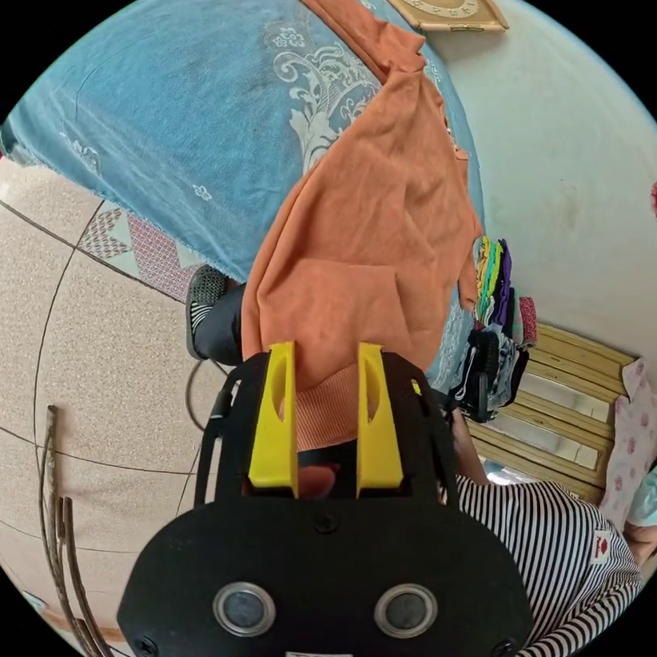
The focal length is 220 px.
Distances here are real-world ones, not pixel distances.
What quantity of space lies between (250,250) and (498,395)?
1262mm

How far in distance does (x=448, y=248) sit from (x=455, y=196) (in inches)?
6.17

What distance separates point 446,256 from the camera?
1.612 feet

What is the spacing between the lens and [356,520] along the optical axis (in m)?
0.042

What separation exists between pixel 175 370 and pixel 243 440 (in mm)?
718

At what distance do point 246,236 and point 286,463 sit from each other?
24.4 cm

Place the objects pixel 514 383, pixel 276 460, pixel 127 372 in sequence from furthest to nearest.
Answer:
pixel 514 383
pixel 127 372
pixel 276 460

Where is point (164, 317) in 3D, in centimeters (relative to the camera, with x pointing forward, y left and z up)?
(55.7, 48.4, 4.4)

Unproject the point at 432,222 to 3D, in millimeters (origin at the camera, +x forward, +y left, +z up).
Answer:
(405, -211, 220)

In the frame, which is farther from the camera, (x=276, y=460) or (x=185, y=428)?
(x=185, y=428)

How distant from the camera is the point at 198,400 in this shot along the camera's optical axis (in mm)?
688

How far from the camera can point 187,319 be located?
0.580 meters

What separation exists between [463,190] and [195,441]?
1.276 m

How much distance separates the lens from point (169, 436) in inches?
24.37

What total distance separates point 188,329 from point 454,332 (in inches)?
37.14

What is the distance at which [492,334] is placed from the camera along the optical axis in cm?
111.2

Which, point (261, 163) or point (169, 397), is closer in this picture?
point (261, 163)

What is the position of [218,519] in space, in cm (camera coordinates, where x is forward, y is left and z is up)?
(4.0, 2.9, -4.8)

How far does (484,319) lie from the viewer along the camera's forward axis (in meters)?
1.055

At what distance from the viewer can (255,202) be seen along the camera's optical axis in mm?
187

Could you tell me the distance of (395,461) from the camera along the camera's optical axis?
0.204 ft

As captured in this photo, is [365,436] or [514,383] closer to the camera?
[365,436]

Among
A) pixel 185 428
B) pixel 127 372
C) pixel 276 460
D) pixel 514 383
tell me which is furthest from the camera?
pixel 514 383
